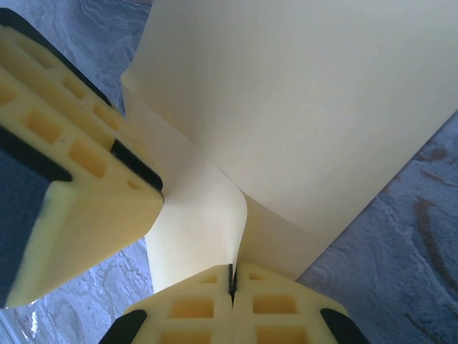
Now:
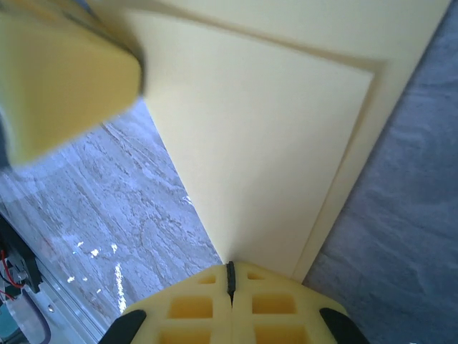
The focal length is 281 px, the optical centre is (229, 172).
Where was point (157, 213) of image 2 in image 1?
[127, 264]
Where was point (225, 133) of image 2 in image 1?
[202, 226]
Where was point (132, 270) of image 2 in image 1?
[84, 305]
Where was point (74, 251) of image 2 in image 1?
hidden
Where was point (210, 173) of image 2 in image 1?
[183, 249]
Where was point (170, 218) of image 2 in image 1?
[138, 272]
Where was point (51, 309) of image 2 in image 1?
out of view
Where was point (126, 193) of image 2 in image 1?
hidden
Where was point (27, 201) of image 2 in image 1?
out of view
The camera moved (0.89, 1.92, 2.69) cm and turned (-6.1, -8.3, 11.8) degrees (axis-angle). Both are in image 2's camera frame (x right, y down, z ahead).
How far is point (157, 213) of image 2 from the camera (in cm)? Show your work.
Match in image 1: (127, 264)
Lens distortion: small
With the camera's turn undone = (127, 264) rotated by (6.1, 8.3, -11.8) degrees = (190, 243)
Parallax in x = 190 − 157 = 33 px
Pixels from centre = 190 − 229 = -39 px
Depth = (focal length × move right − pixels from centre × move ahead) / parallax = (281 × 0.89 − (-39) × 2.69) / 33 = (250.09 − (-104.91)) / 33 = 355 / 33 = 10.8 cm
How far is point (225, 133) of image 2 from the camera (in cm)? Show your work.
Match in image 1: (202, 226)
Lens distortion: small
With the camera's turn undone = (202, 226) rotated by (6.1, 8.3, -11.8) degrees = (251, 196)
Parallax in y = 196 − 133 = 63 px
Pixels from centre = 196 − 172 = 24 px
Depth = (focal length × move down − pixels from centre × move ahead) / parallax = (281 × 1.92 − 24 × 2.69) / 63 = (539.52 − 64.56) / 63 = 474.96 / 63 = 7.5 cm
